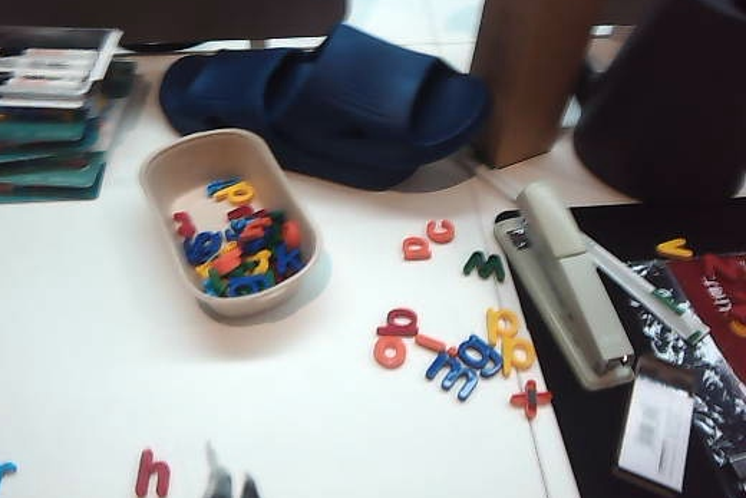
- breadth of the blue slipper seen at (330,98): 13.7 cm
- the stapler seen at (567,277) or the blue slipper seen at (330,98) farther away: The blue slipper
